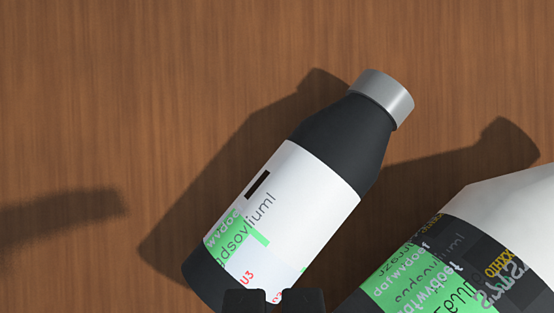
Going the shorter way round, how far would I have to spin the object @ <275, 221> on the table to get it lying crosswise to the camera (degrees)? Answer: 50
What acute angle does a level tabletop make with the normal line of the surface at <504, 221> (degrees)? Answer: 37
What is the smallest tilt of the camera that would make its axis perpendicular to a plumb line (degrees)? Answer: 82
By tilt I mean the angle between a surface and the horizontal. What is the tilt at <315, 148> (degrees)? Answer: 34
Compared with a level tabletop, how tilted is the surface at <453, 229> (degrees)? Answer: 76
